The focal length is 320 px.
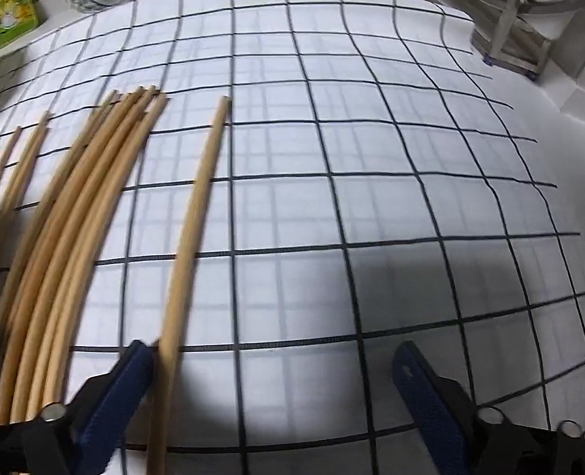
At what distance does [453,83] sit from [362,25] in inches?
3.72

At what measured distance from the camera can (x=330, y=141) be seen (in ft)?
0.546

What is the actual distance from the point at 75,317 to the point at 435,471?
0.162 m

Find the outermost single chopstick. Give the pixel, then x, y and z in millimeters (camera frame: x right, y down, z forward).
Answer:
(186, 233), at (-45, -2, 132)

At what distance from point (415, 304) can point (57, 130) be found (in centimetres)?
23.5

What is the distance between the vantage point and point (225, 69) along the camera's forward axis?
0.196 m

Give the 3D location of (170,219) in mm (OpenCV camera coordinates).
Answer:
(-55, -9, 139)

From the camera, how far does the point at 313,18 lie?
0.234 meters

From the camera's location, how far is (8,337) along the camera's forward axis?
0.100 metres

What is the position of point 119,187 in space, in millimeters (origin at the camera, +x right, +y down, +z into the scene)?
(-85, -26, 143)

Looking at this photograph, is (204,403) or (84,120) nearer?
(204,403)

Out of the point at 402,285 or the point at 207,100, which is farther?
the point at 207,100

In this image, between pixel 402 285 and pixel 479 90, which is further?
pixel 479 90

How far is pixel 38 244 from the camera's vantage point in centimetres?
12.3

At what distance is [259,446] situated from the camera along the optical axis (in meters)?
0.097

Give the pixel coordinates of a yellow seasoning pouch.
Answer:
[1, 7]

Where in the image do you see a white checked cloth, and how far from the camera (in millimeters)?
(376, 143), 168 millimeters

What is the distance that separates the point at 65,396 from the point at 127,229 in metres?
0.080

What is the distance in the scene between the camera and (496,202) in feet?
0.511

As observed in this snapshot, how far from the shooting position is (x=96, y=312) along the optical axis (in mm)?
115
